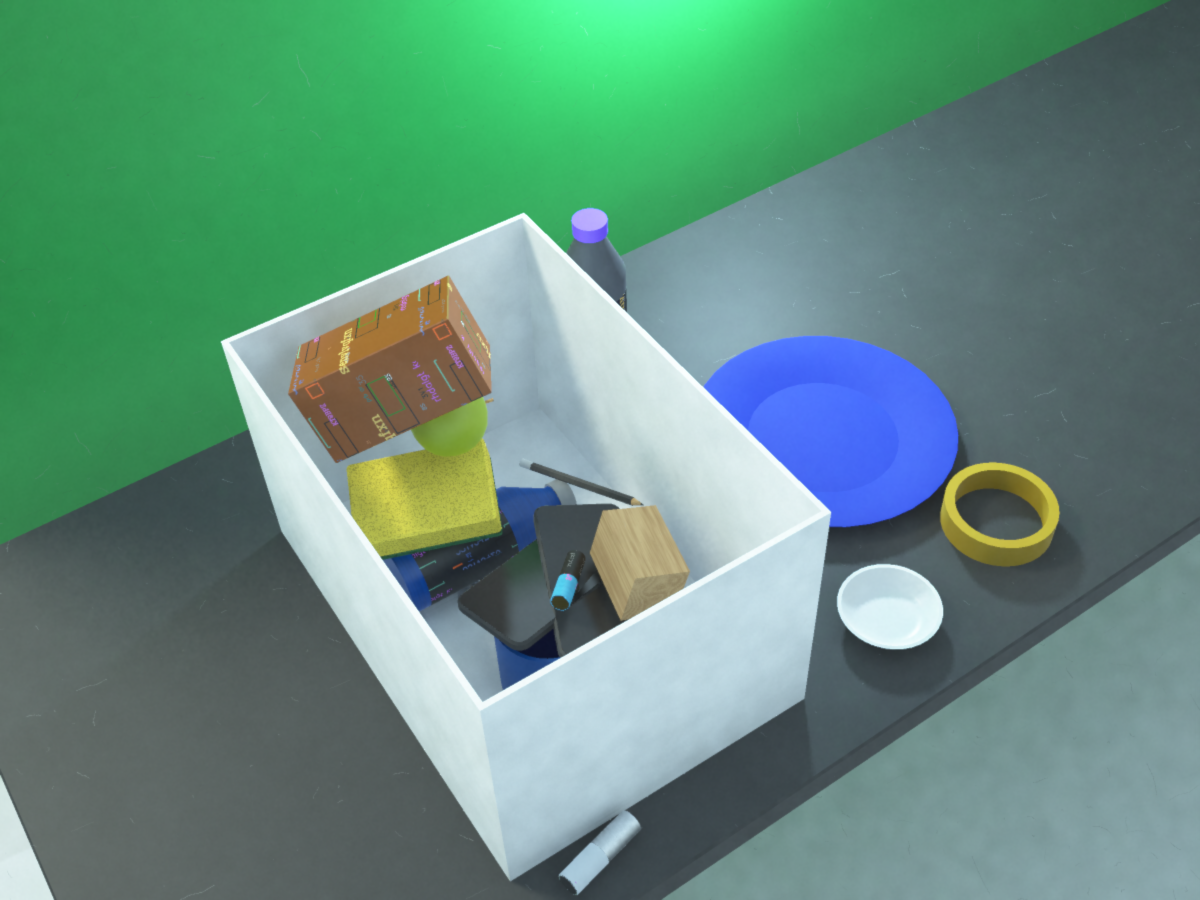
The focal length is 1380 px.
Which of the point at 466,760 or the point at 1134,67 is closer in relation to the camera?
the point at 466,760

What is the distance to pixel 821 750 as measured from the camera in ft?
3.330

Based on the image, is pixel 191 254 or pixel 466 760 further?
pixel 191 254

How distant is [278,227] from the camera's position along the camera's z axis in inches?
51.07

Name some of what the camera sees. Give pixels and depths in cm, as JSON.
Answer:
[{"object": "battery", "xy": [568, 580], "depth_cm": 98.0}]

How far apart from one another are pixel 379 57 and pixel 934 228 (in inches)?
23.02

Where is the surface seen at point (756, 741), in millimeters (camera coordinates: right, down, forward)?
(116, 216, 1022)

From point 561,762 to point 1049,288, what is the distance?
749 mm

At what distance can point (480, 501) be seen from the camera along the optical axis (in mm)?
1048

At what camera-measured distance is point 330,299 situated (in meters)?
1.040

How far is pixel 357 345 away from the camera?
0.974 meters

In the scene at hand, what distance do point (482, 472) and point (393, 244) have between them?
1.373ft

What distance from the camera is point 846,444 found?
3.985 ft

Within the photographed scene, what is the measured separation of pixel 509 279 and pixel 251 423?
24.0 centimetres

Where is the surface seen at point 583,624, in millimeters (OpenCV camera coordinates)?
(-12, 124, 983)

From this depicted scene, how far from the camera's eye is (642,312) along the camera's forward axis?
1346mm

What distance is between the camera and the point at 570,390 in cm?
117.3

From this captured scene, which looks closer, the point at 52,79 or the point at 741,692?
the point at 741,692
